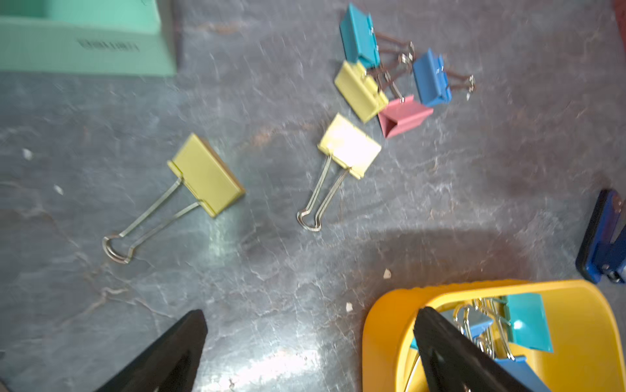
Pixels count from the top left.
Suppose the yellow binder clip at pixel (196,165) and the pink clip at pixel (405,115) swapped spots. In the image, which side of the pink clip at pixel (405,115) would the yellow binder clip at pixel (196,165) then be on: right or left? right
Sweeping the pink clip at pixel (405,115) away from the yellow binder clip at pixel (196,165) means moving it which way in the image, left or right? right
